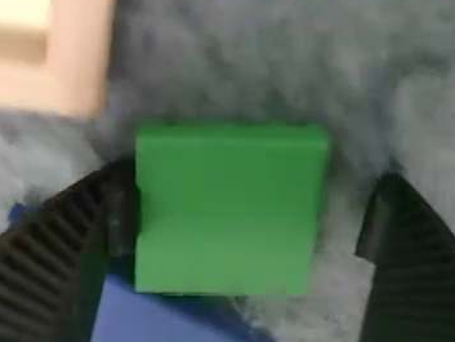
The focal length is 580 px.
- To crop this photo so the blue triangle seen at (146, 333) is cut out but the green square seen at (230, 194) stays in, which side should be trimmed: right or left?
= left
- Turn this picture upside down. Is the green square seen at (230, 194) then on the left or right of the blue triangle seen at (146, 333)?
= left
